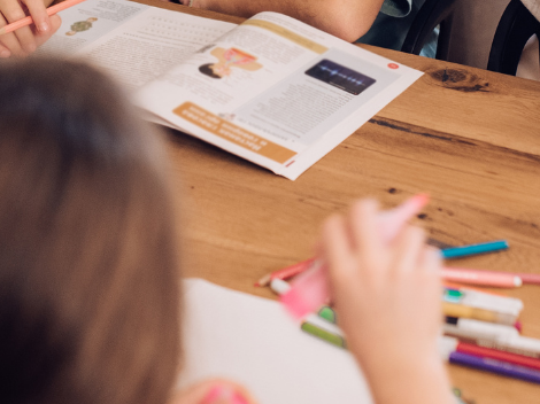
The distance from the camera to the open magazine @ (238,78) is one hundred seventy centimetres.
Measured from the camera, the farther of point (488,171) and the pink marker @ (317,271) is point (488,171).
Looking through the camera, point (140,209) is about one hundred four centimetres away.
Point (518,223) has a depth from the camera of one hundred forty-eight centimetres.
